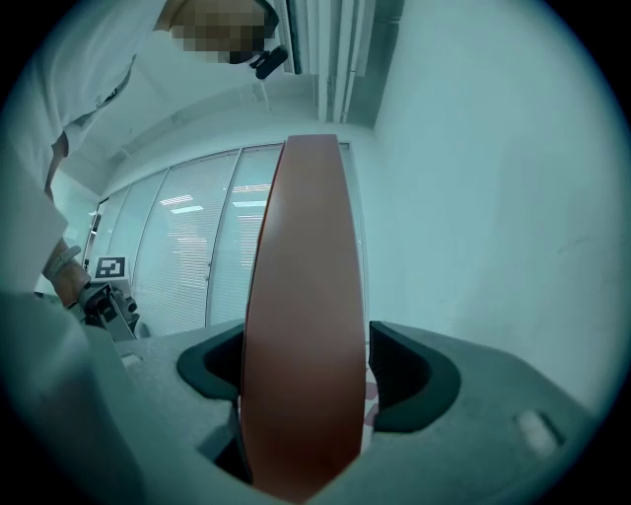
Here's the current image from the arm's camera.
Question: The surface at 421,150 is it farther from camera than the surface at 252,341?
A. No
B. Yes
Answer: B. Yes

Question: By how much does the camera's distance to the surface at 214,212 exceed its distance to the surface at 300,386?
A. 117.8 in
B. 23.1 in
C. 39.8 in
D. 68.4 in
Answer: C. 39.8 in

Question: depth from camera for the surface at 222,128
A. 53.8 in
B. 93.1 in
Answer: A. 53.8 in

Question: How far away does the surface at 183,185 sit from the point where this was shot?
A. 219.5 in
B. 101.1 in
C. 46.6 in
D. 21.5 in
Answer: C. 46.6 in

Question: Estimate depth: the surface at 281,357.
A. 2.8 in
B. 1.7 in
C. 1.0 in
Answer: A. 2.8 in

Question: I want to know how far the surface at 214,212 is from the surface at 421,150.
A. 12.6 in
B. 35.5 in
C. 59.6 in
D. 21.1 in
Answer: C. 59.6 in

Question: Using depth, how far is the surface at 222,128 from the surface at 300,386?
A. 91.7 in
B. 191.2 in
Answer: A. 91.7 in

